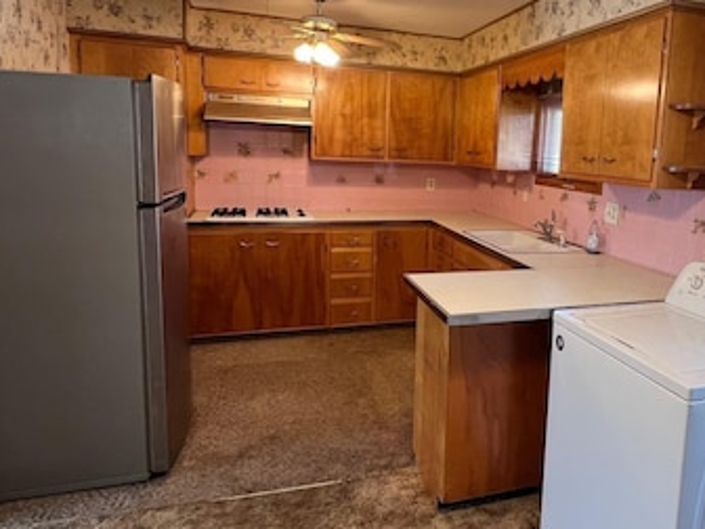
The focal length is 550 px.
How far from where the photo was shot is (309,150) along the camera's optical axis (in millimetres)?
4492

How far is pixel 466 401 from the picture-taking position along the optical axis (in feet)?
7.01

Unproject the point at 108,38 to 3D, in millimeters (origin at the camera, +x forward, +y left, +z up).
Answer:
(3815, 1494, 1465)

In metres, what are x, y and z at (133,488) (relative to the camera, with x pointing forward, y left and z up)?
(2.61, 0.85, -0.90)

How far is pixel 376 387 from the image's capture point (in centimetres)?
341

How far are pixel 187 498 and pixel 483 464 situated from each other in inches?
47.3

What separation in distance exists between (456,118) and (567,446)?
3207 mm

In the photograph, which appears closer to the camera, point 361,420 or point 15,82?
point 15,82

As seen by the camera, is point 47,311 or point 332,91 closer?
point 47,311

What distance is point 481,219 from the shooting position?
4.40 m

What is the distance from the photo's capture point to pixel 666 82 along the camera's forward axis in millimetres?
2015

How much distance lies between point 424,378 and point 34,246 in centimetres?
160

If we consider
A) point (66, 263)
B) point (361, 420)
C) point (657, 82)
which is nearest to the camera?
point (657, 82)

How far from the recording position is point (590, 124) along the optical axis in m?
2.55

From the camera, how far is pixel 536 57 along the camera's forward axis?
3120 mm

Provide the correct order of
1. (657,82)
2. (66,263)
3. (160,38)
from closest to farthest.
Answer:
(657,82) → (66,263) → (160,38)

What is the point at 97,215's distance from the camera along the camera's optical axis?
7.88ft

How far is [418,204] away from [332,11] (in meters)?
1.78

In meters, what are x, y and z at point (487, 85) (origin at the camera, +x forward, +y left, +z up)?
(3.77, -0.99, 1.30)

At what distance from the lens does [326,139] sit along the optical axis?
435cm

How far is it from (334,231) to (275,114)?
3.15 ft

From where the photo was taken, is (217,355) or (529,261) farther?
(217,355)

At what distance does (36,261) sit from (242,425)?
1.23 m
